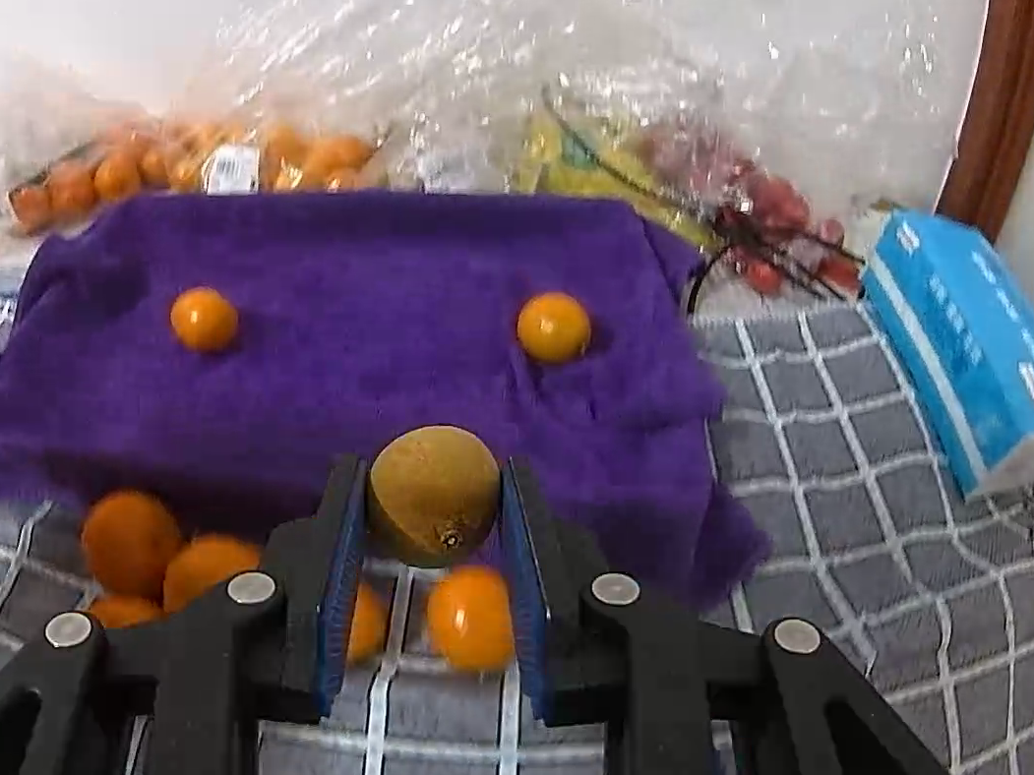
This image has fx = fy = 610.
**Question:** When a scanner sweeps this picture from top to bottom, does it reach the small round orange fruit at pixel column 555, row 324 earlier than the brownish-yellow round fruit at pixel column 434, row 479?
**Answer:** yes

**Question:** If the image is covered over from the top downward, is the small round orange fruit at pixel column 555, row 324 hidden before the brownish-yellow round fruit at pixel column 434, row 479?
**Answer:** yes

